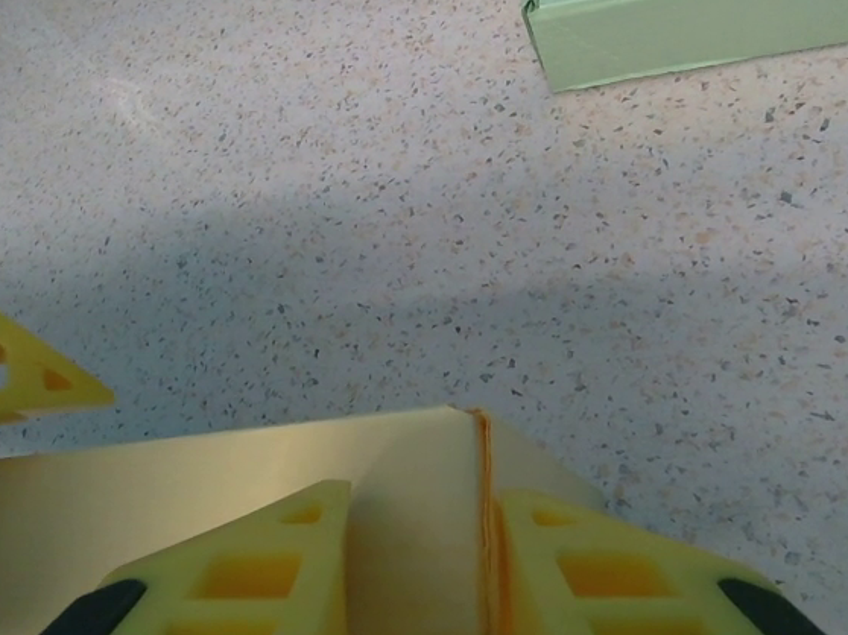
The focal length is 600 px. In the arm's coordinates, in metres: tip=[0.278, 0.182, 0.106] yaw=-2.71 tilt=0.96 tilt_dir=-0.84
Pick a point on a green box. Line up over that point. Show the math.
Green box: at (622, 2)
Where the gripper would land: (429, 518)
Error right in the image ~ 0.046 m
Error up in the image ~ 0.160 m
Image right, in the arm's axes = (cos(yaw), sin(yaw)) = (cos(-2.71), sin(-2.71)) = (-0.908, -0.418)
Image up, in the arm's axes = (-sin(yaw), cos(yaw)) = (0.418, -0.908)
Move = error right * image right + error up * image up = 0.046 * (-0.908, -0.418) + 0.160 * (0.418, -0.908) = (0.025, -0.165) m
Goal = tip + move = (0.278, 0.182) + (0.025, -0.165) = (0.303, 0.017) m
Distance to move = sqrt(0.025**2 + (-0.165)**2) = 0.167 m
Lined up before moving (within 0.02 m)? 0.167 >= 0.02, so no
